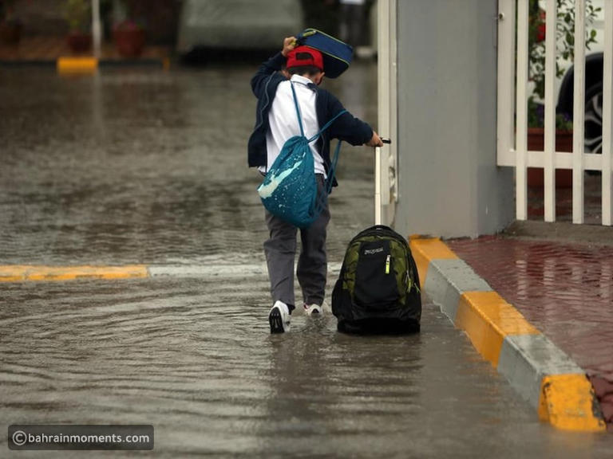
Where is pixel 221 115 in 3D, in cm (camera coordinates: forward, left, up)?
(3587, 106, 143)

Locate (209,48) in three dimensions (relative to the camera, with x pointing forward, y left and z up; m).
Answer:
(54.19, 1.82, 3.42)

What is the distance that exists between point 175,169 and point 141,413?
15380mm

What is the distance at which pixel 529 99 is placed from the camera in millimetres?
21344

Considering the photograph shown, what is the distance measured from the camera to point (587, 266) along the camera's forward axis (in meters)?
15.2

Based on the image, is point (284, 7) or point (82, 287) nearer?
point (82, 287)

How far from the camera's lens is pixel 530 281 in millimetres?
14453

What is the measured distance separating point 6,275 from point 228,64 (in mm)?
39622

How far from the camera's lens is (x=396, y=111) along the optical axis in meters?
16.8

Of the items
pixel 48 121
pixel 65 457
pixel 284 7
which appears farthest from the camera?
pixel 284 7

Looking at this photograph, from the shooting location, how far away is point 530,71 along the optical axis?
71.1ft

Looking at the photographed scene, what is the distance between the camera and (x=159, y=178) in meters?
24.8

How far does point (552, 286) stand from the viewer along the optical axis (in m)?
14.2

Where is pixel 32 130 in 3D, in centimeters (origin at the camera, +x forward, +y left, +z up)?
(3219, 306, 111)

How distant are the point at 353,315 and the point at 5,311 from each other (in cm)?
227

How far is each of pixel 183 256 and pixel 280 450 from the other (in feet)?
25.9

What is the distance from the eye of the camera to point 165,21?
63.1m

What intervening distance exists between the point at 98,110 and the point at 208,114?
1.75 metres

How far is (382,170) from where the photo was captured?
55.9 ft

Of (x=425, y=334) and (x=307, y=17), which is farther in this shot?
(x=307, y=17)

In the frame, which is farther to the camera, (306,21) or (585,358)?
(306,21)

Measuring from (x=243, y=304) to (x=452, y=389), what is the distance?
11.5 feet

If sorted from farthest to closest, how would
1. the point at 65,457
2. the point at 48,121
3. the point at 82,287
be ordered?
the point at 48,121 > the point at 82,287 > the point at 65,457
